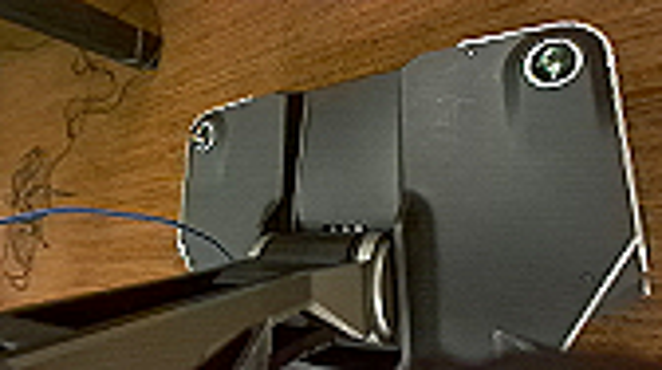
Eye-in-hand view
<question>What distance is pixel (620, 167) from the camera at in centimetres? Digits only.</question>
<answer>36.0</answer>
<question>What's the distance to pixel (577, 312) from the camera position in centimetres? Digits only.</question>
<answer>35.6</answer>
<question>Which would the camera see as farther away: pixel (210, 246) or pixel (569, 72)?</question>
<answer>pixel (210, 246)</answer>
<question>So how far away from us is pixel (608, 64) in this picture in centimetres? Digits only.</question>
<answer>37.5</answer>
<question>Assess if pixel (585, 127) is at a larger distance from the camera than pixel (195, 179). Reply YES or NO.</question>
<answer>NO</answer>
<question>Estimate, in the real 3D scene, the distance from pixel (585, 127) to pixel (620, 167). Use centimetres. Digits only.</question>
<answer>5.2</answer>
